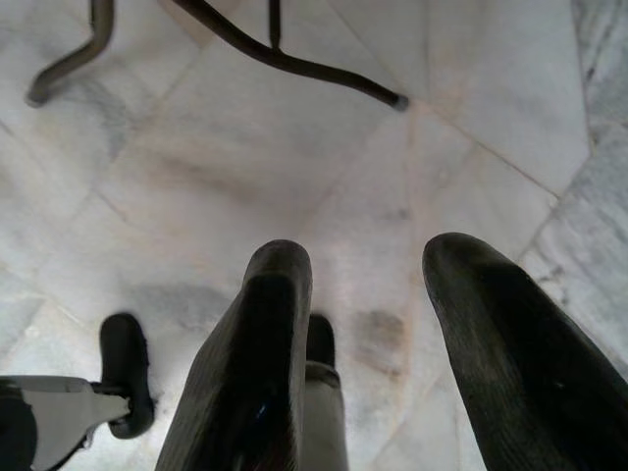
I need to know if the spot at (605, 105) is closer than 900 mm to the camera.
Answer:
yep
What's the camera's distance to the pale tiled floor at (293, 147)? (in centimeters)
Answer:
Around 63.8 cm.
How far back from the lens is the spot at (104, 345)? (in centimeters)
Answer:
The depth is 60.9 cm.
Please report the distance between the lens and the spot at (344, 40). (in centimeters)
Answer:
It's about 64.0 cm away.
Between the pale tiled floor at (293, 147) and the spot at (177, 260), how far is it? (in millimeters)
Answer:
I'd say 260 mm.
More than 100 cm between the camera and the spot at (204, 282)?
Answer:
nope
